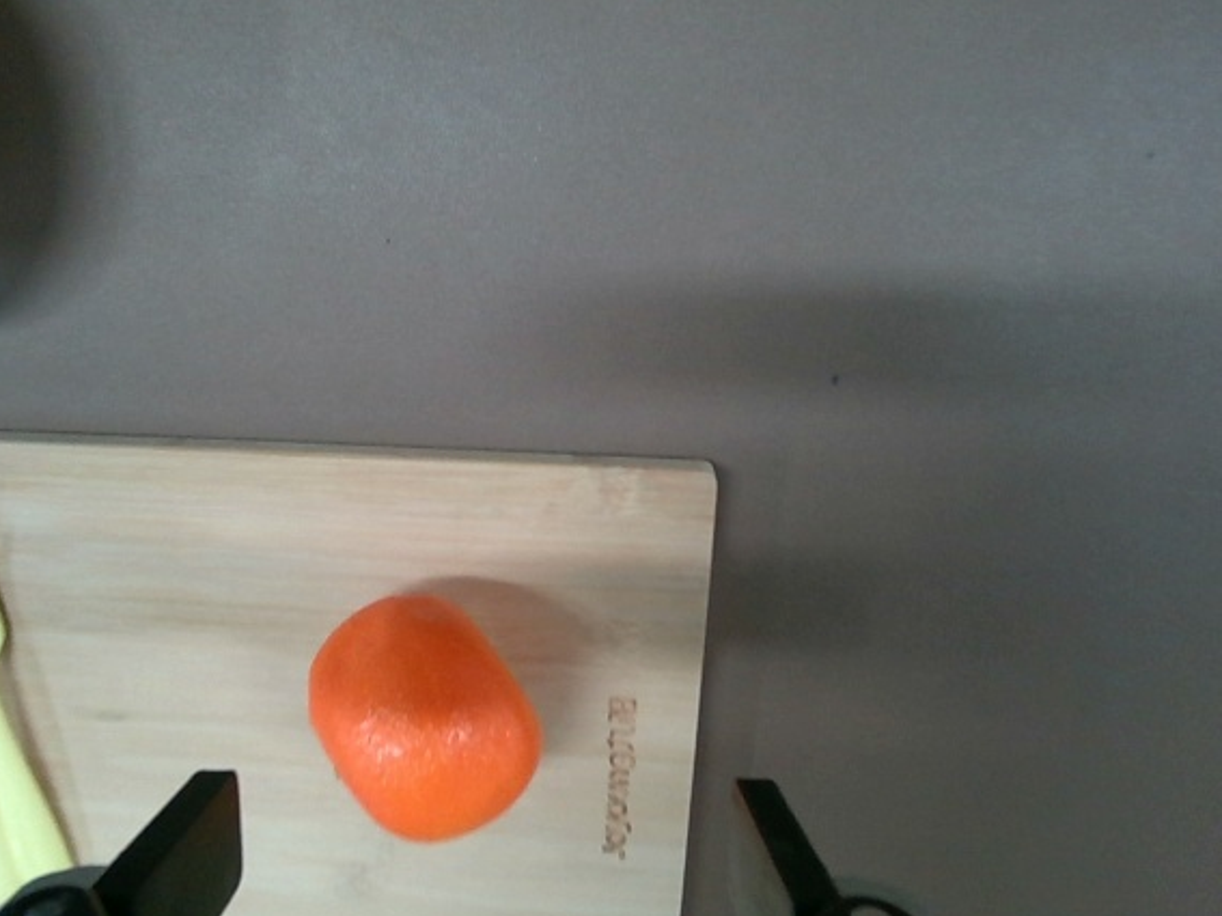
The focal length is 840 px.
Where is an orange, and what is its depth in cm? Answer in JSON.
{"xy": [425, 723], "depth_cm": 23.4}
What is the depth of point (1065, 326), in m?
0.259
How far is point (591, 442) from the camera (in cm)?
28.4
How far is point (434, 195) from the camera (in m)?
0.264
